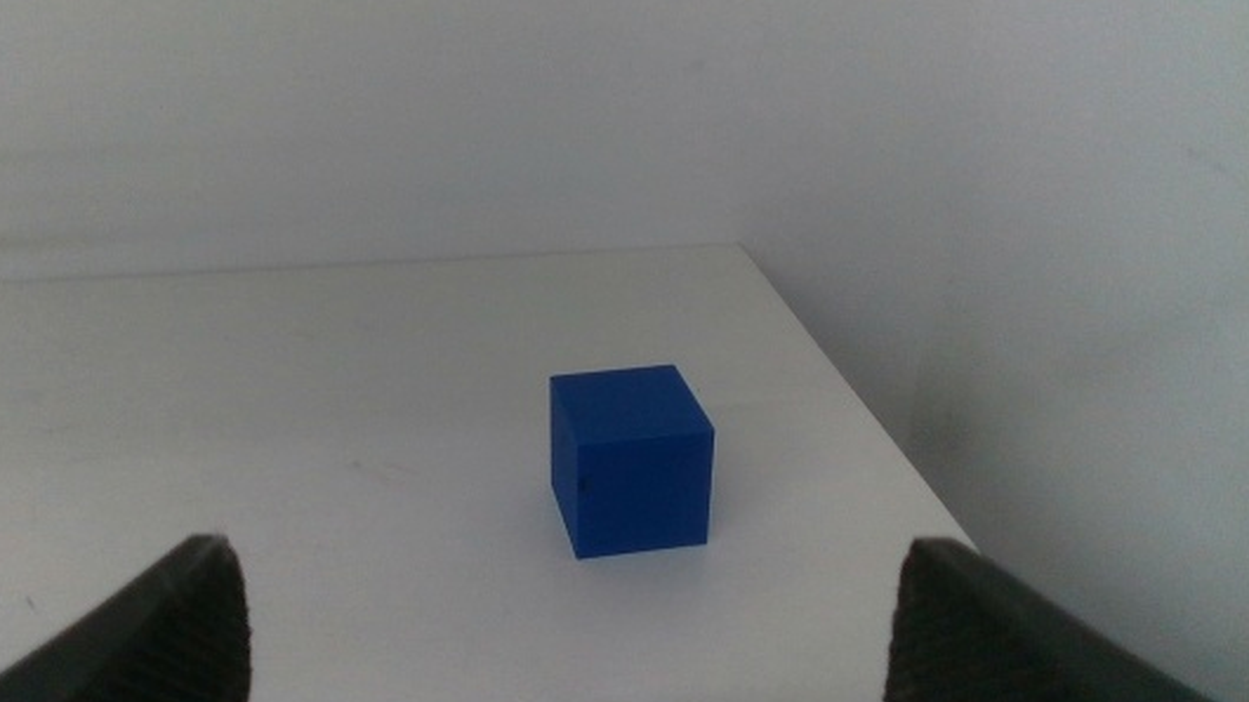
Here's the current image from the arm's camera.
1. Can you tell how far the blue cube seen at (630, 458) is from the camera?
Roughly 380 mm
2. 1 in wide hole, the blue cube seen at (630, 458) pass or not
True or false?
False
